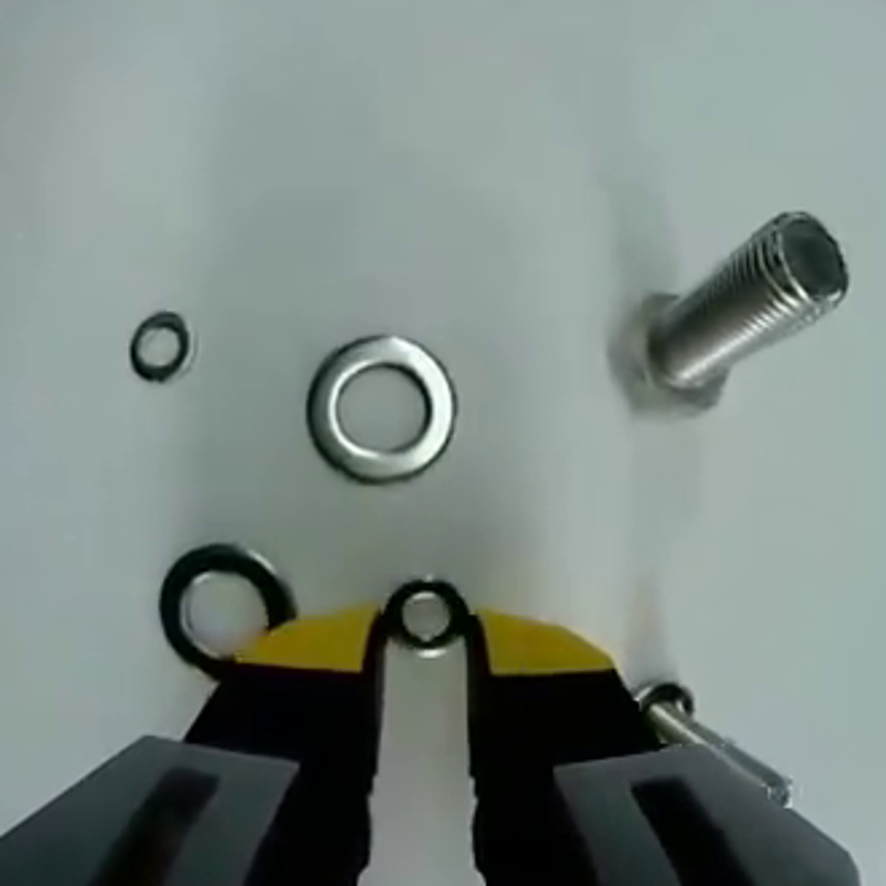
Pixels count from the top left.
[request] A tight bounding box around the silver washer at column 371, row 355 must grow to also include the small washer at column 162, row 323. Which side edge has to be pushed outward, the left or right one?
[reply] Left.
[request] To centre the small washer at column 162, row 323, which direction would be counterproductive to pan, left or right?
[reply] Right.
